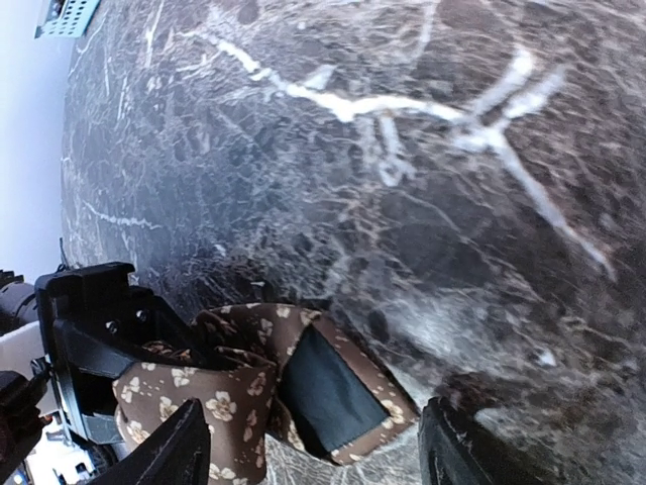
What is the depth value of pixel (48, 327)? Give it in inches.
5.2

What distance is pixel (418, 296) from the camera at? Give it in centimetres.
9.5

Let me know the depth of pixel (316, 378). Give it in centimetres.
11.8

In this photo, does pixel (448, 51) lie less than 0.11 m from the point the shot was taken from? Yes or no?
yes

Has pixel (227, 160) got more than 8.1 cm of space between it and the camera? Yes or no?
yes

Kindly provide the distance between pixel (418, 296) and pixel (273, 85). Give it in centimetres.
9.3

